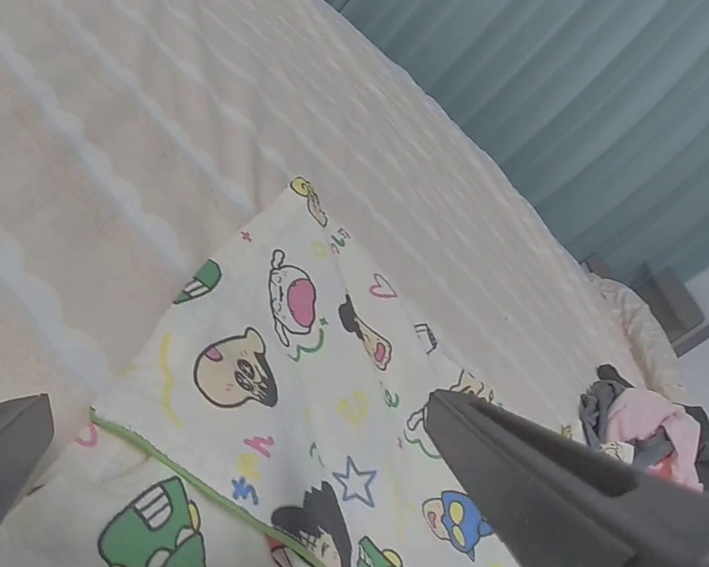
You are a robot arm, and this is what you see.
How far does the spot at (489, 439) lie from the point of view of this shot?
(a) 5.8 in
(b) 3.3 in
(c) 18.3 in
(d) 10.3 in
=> (b) 3.3 in
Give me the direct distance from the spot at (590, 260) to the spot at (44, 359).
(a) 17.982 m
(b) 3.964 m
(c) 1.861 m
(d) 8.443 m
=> (c) 1.861 m
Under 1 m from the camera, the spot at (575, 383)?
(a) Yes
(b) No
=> (a) Yes
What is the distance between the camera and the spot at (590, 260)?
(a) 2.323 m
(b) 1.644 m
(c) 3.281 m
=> (b) 1.644 m
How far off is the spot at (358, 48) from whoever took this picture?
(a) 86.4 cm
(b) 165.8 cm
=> (a) 86.4 cm
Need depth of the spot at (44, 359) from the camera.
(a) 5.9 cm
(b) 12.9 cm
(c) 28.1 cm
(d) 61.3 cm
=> (b) 12.9 cm
